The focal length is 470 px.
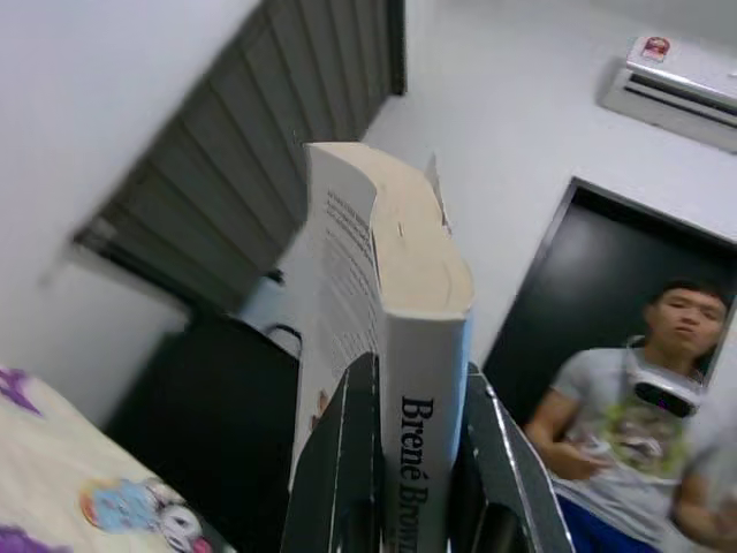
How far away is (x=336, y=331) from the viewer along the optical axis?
0.577 ft

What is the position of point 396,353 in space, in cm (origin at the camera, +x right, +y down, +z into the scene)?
(0.4, 1.1, 6.6)

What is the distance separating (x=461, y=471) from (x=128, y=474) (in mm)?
879

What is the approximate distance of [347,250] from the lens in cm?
14.7

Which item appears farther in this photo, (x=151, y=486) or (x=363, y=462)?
(x=151, y=486)

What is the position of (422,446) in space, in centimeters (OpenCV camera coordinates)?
(0.8, 2.6, 7.1)

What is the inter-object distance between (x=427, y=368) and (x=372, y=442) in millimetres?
16

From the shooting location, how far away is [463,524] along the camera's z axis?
73 millimetres

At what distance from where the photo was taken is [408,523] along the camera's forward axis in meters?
0.077

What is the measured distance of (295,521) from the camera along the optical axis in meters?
0.062

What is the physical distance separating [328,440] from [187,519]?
842 mm

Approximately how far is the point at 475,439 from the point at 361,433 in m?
0.018

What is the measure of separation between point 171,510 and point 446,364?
0.857 metres

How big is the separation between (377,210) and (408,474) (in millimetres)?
51

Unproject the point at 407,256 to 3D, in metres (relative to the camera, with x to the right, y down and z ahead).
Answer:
(0.006, -0.003, 0.078)

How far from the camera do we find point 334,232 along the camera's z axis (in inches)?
6.29

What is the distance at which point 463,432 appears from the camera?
0.076 m

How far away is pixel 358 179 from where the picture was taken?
126mm

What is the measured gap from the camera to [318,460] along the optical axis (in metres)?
0.071
